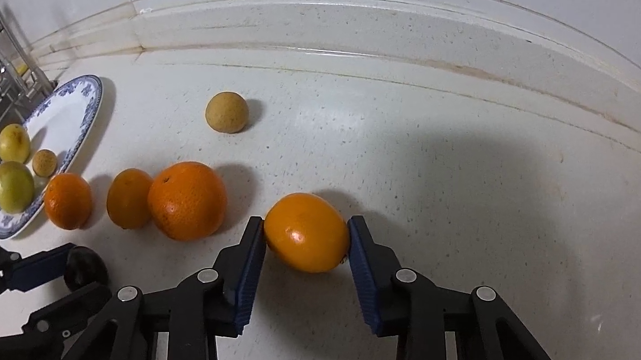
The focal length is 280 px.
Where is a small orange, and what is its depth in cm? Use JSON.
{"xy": [306, 232], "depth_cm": 10.1}
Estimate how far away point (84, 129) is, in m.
0.183
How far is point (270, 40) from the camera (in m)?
0.222
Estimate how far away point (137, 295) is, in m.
0.063
